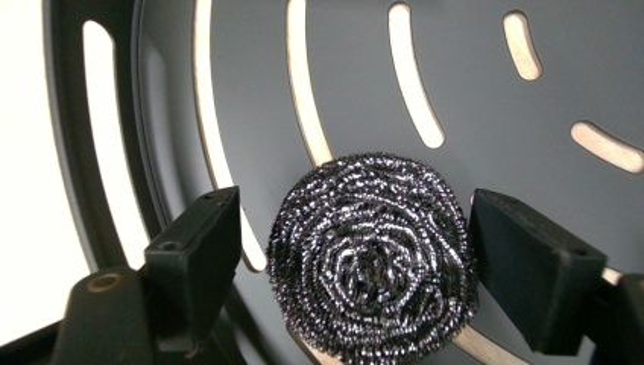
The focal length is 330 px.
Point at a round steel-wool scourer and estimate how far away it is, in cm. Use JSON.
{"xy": [372, 257], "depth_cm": 8.0}
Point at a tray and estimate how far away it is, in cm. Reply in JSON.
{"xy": [470, 92], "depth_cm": 11.7}
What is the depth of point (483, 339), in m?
0.11
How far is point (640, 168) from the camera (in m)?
0.11
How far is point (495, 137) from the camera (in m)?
0.12
